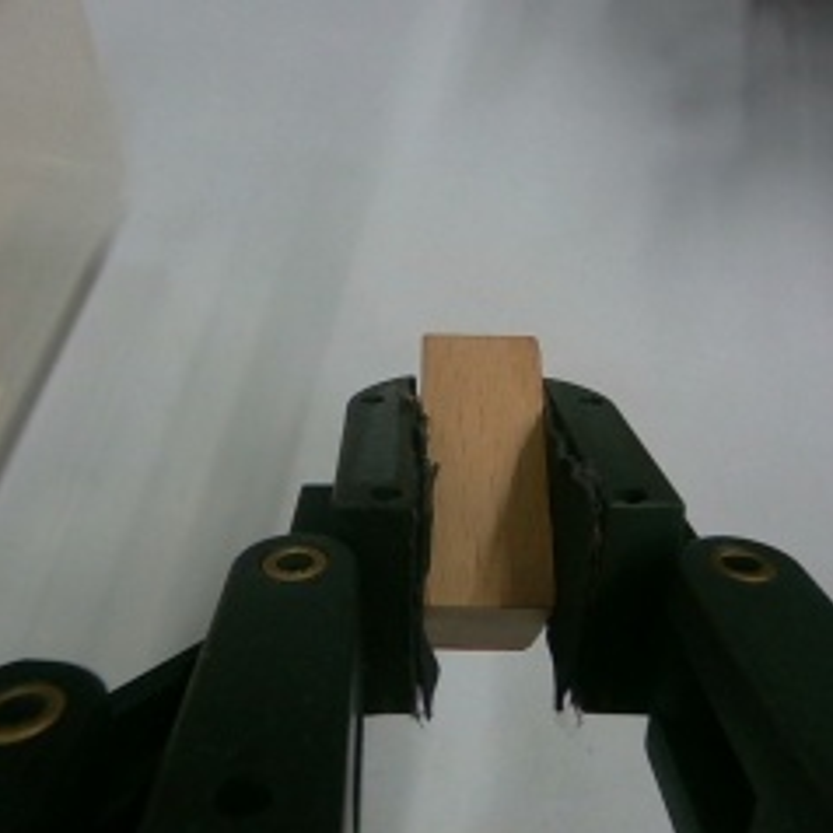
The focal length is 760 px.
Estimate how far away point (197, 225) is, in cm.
21.1
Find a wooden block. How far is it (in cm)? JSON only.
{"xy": [488, 596], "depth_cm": 8.2}
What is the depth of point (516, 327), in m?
0.20
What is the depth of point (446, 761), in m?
0.15
